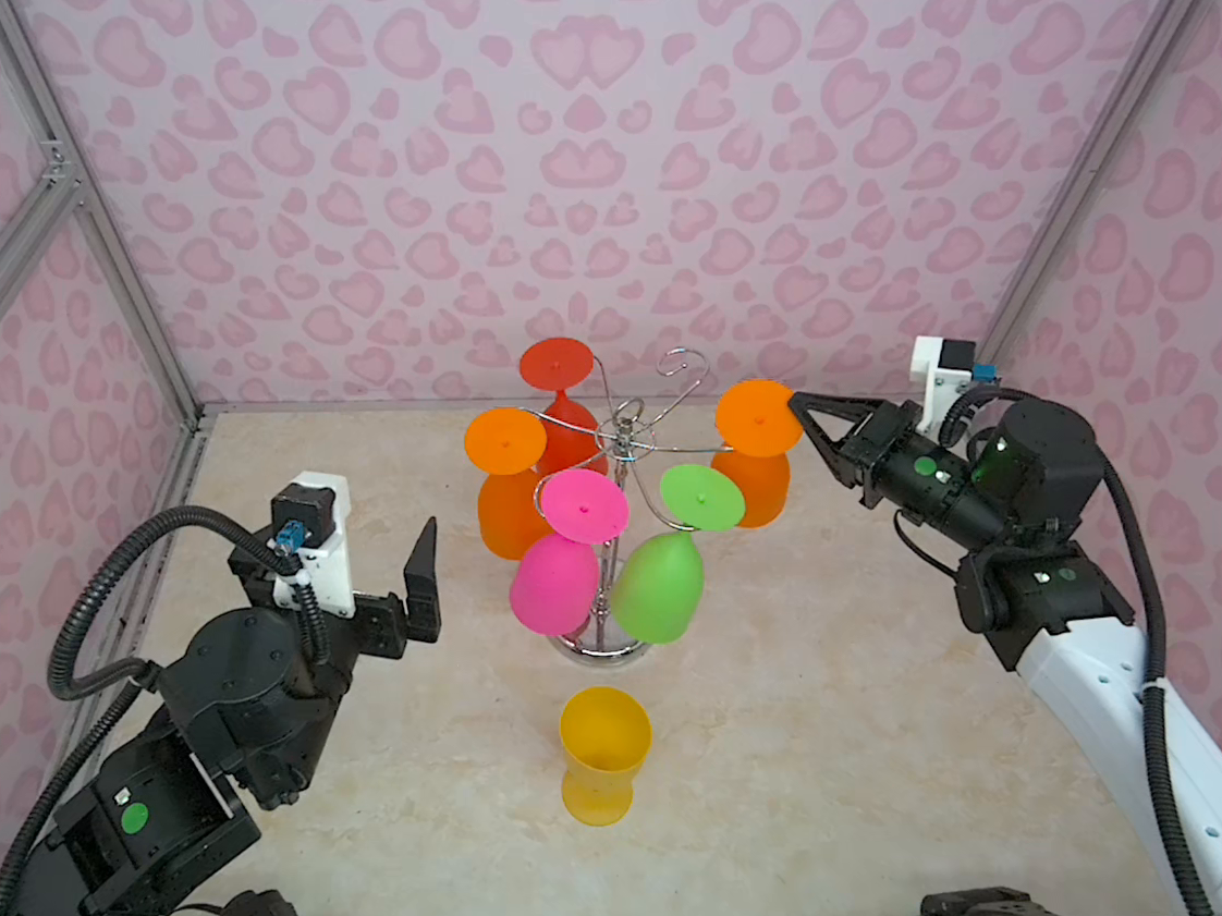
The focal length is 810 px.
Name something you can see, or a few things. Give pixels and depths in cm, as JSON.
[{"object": "pink wine glass", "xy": [554, 586], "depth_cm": 76.7}, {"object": "red wine glass", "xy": [559, 365], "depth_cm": 81.5}]
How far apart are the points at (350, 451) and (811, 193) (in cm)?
71.2
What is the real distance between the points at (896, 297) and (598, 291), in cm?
41.4
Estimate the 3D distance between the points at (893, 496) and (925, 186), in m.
0.545
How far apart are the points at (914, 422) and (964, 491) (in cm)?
6.3
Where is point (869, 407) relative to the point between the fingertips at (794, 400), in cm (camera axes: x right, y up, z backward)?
4.6, -1.0, 4.7
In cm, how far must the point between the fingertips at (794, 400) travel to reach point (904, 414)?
10.7
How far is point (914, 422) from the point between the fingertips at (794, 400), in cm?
10.9
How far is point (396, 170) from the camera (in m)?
0.984
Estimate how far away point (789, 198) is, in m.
1.016
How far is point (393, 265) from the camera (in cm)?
108.2
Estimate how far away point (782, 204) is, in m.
1.023
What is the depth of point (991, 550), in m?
0.573
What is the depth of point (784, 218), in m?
1.036
